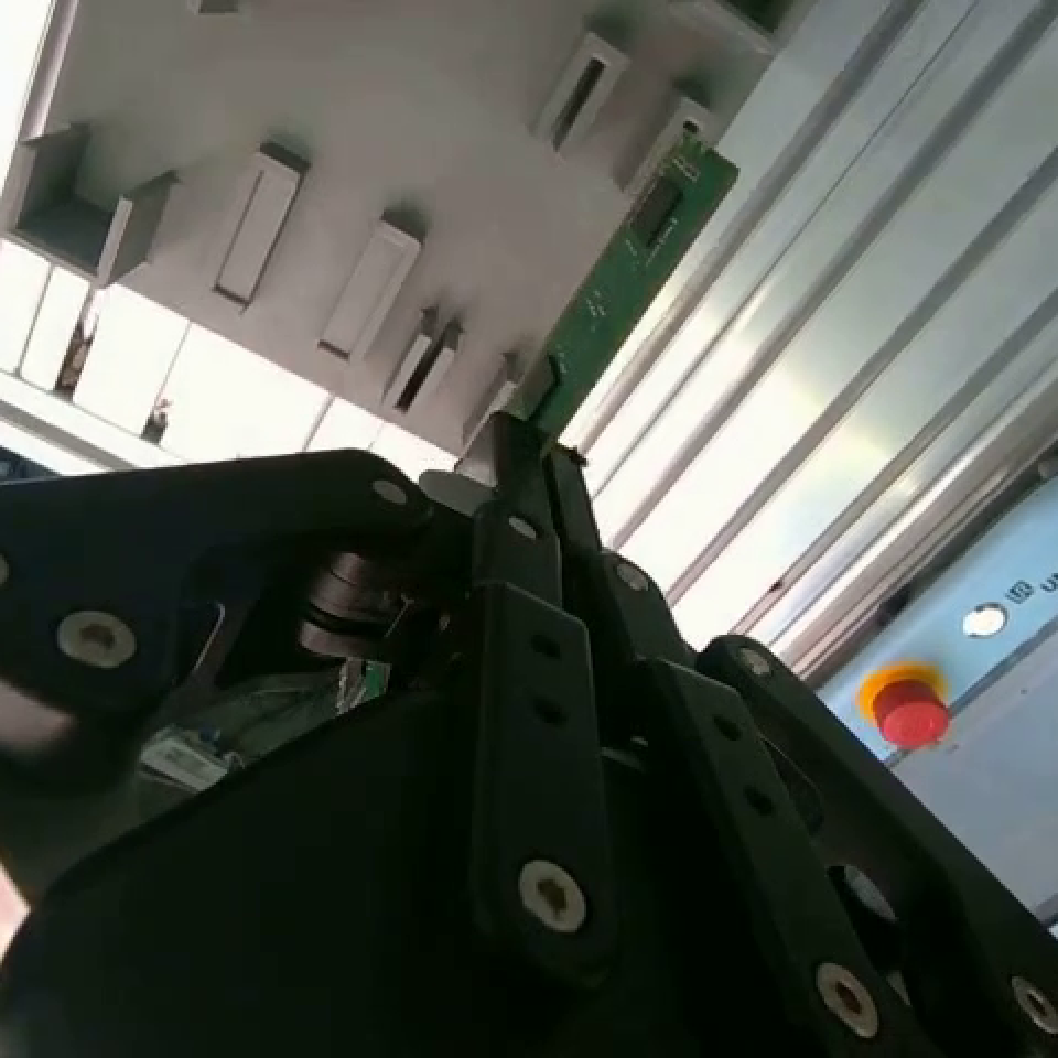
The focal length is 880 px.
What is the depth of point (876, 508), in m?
0.378
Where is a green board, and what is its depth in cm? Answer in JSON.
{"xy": [679, 199], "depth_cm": 15.5}
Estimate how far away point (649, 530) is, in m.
0.389
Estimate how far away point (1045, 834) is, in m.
0.440
